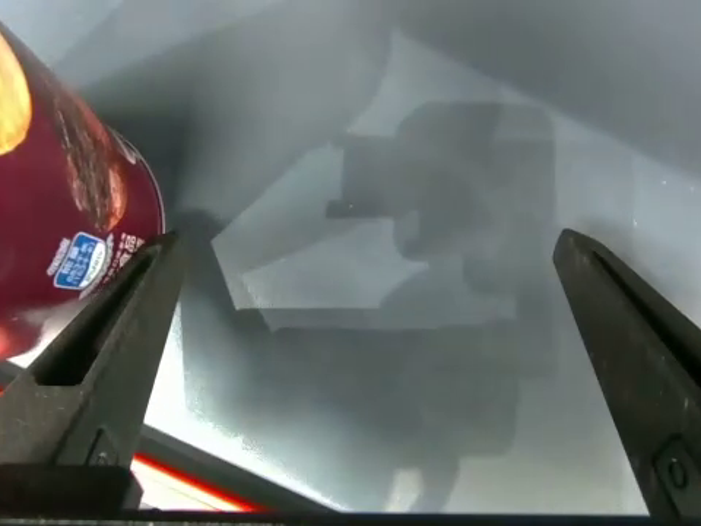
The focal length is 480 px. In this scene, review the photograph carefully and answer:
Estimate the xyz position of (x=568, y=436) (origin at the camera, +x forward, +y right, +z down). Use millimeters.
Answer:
(144, 64, 51)

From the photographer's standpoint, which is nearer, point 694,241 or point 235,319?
point 235,319

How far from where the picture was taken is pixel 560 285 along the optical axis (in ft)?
0.492

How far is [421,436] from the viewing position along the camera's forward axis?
138 millimetres

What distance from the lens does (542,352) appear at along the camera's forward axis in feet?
0.481

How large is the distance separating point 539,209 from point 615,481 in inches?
3.26

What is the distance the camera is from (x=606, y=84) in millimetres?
162

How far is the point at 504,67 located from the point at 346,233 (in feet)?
0.247

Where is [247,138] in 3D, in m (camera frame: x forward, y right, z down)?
(0.142, -0.030, -0.037)

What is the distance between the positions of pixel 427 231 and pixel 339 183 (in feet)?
0.098

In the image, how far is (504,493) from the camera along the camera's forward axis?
0.456 ft

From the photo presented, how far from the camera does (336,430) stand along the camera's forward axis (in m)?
0.134

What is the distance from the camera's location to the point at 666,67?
16.6cm

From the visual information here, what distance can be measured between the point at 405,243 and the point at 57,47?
0.391 feet

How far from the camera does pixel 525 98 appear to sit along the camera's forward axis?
0.516 ft

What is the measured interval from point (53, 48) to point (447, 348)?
147 millimetres

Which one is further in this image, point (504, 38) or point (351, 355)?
point (504, 38)

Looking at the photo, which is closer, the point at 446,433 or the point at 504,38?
the point at 446,433

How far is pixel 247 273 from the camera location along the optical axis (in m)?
0.137

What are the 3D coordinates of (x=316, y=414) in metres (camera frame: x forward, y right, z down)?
(0.134, -0.010, 0.042)
